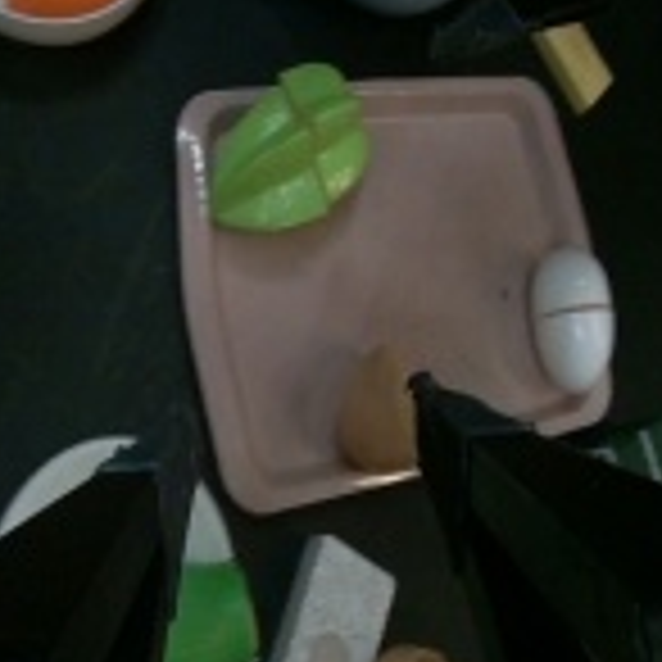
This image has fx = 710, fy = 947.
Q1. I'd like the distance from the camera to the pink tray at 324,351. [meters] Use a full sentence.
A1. The range from the camera to the pink tray at 324,351 is 0.328 m.

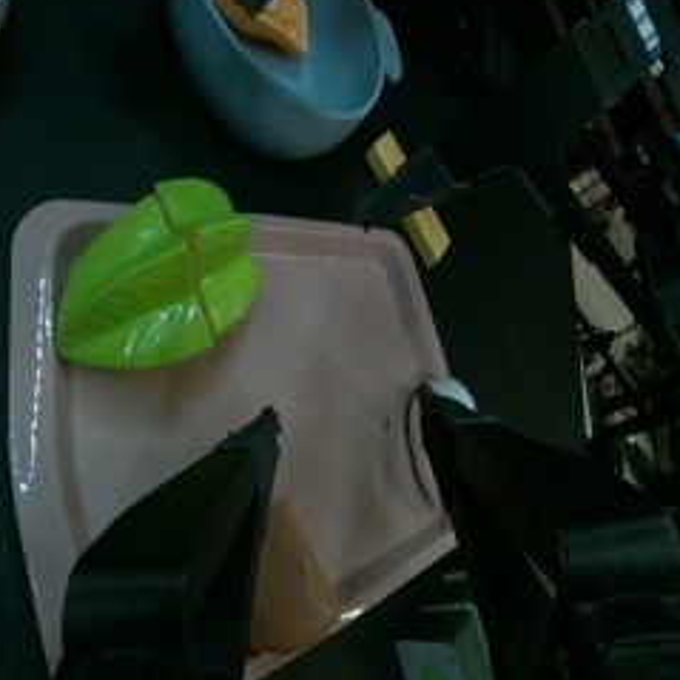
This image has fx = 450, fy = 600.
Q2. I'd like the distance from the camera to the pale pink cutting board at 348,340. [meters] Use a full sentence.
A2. The range from the camera to the pale pink cutting board at 348,340 is 0.251 m.

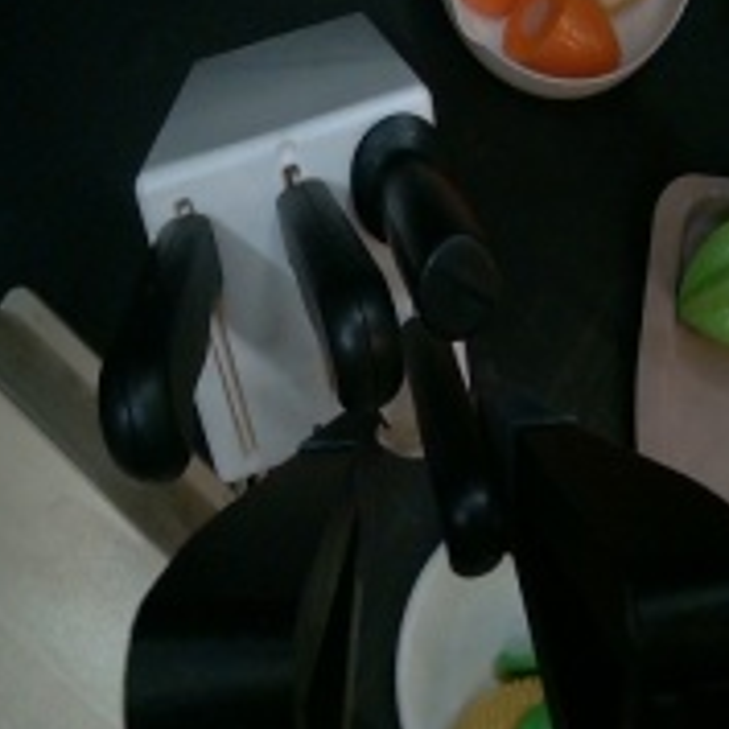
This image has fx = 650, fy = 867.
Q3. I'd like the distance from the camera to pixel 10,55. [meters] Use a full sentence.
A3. The range from the camera to pixel 10,55 is 0.295 m.

